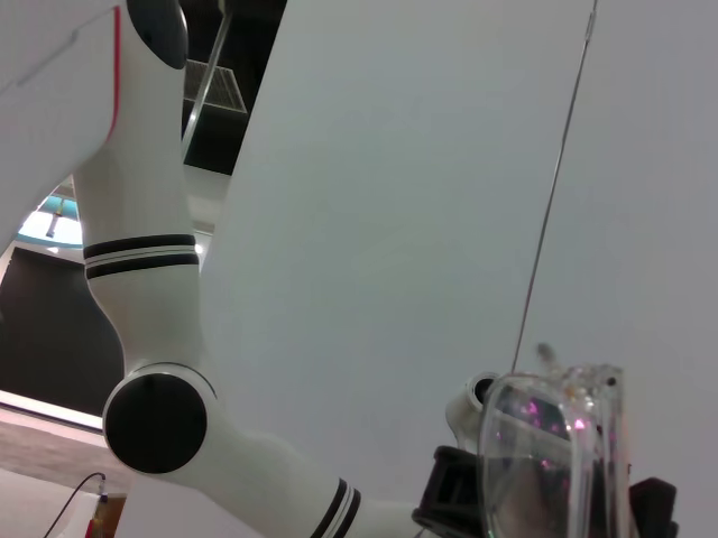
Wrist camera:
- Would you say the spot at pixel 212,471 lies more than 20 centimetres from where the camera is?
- yep
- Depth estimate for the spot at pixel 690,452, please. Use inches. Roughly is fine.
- In this image, the depth of the spot at pixel 690,452 is roughly 29 inches.
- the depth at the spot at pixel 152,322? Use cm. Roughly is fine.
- In camera coordinates, the spot at pixel 152,322 has a depth of 42 centimetres.
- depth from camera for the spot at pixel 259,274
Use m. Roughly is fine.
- The distance from the camera to the spot at pixel 259,274 is 0.80 metres.
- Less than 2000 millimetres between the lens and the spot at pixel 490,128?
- yep
